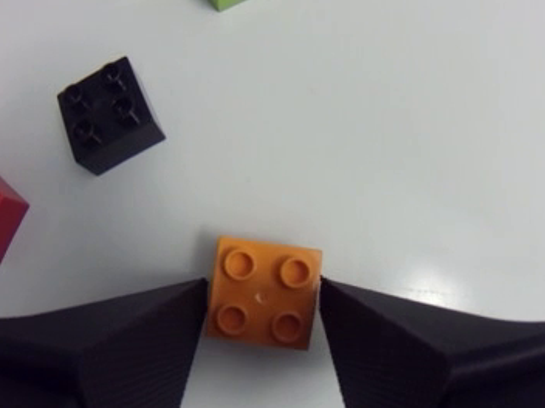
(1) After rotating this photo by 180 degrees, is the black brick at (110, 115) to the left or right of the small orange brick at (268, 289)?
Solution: right
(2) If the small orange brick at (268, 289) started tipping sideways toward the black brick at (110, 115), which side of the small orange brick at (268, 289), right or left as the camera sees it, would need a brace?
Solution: left
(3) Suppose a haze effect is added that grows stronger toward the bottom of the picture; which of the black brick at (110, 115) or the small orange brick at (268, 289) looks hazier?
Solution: the small orange brick
